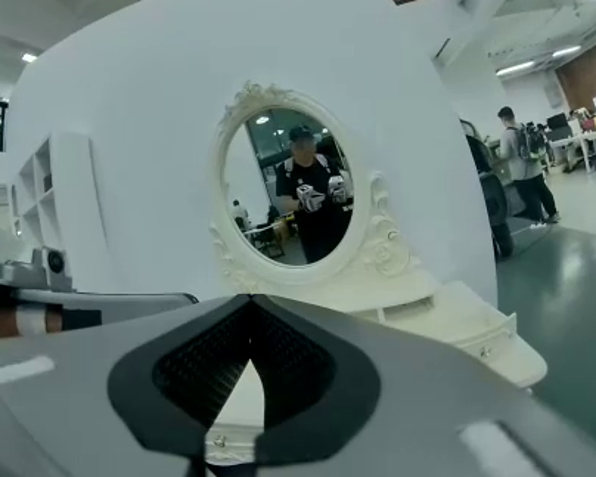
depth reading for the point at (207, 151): 75.5cm
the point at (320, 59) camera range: 61.5cm
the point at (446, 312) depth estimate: 58.8cm
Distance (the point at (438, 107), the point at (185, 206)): 100.5cm
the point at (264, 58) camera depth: 63.4cm
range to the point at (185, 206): 82.6cm
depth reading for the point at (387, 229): 68.2cm
